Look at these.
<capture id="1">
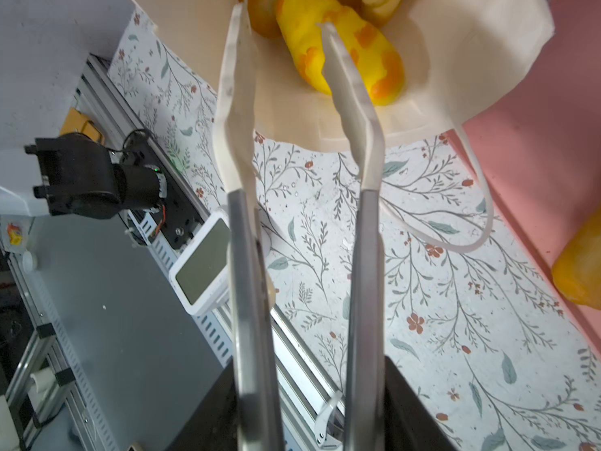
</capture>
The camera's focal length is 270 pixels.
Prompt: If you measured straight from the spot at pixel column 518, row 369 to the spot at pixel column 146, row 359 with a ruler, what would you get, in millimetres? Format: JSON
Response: {"answer_mm": 535}

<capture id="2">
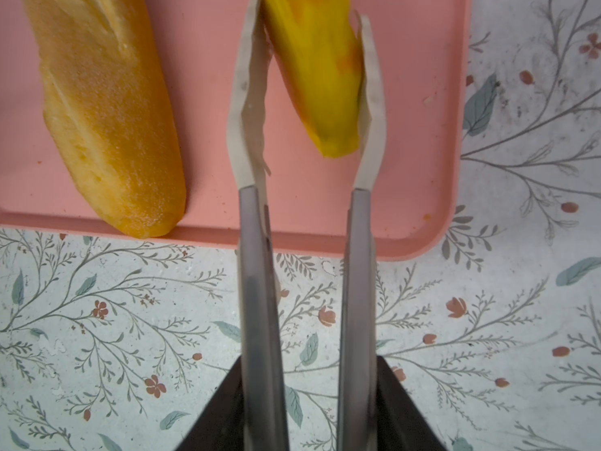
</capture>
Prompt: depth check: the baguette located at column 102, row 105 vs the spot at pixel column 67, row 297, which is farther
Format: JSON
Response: {"answer": "spot at pixel column 67, row 297"}

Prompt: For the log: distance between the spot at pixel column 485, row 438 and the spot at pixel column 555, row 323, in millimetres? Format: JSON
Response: {"answer_mm": 80}

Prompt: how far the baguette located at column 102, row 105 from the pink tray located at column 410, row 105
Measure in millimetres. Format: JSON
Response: {"answer_mm": 171}

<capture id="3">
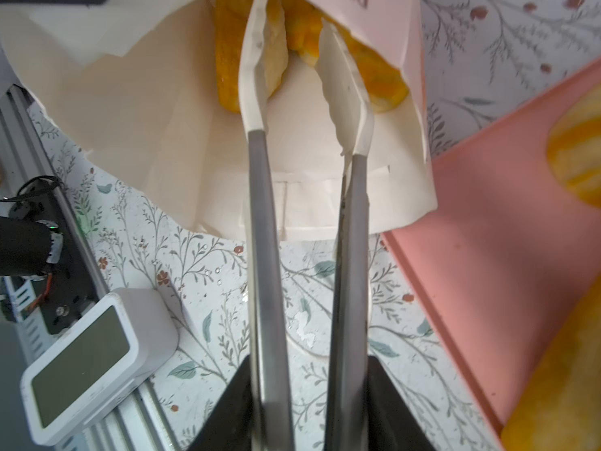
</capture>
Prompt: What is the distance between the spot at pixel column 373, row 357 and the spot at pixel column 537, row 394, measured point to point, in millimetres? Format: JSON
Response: {"answer_mm": 150}

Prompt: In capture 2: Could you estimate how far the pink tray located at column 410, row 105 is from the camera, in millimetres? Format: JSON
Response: {"answer_mm": 156}

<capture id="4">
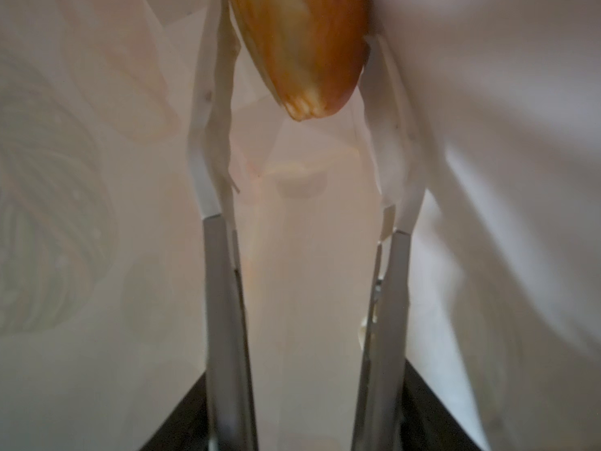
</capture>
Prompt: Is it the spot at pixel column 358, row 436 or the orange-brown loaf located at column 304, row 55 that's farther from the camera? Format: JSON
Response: {"answer": "orange-brown loaf located at column 304, row 55"}

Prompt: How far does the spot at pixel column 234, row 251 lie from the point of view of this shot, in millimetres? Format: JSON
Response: {"answer_mm": 85}

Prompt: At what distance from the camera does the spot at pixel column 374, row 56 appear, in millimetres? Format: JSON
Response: {"answer_mm": 115}

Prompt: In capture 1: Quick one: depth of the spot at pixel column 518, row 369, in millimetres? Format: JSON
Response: {"answer_mm": 239}

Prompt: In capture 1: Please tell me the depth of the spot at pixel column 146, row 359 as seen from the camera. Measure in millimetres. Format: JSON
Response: {"answer_mm": 491}

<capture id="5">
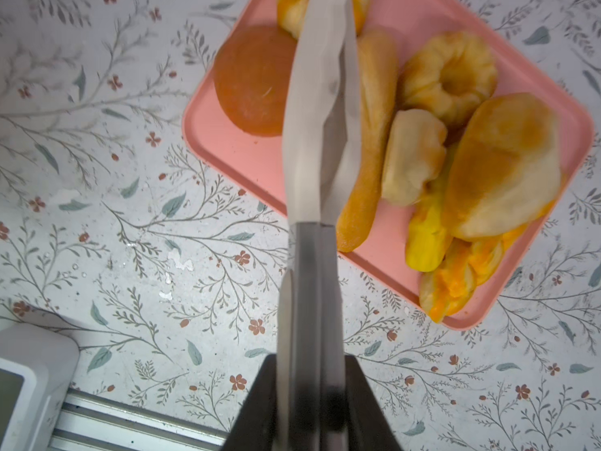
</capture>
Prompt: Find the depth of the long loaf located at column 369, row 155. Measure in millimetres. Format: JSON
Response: {"answer_mm": 237}

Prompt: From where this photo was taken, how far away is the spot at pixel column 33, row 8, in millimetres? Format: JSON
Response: {"answer_mm": 270}

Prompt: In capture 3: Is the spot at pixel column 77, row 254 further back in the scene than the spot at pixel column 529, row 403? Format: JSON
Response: {"answer": true}

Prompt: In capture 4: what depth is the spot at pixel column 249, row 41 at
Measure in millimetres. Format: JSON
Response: {"answer_mm": 113}

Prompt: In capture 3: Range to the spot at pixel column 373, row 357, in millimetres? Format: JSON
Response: {"answer_mm": 91}

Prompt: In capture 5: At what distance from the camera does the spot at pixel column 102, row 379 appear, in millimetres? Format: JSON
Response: {"answer_mm": 312}

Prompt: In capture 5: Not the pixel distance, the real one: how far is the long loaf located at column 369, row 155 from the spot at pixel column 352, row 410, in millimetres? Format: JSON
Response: {"answer_mm": 202}

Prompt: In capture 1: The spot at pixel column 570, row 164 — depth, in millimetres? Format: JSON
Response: {"answer_mm": 212}

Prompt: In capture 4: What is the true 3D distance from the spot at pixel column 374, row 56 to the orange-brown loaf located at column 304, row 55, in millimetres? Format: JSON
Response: {"answer_mm": 31}

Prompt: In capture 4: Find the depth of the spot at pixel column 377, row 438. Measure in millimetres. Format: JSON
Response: {"answer_mm": 71}

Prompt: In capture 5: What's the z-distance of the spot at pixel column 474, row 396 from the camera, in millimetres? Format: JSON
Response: {"answer_mm": 325}

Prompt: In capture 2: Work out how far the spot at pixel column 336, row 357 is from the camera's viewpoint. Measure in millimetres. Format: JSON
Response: {"answer_mm": 188}

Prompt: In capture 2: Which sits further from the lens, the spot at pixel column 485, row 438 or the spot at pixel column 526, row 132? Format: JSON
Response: {"answer": "spot at pixel column 485, row 438"}

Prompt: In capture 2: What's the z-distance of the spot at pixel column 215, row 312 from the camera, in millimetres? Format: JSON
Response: {"answer_mm": 208}

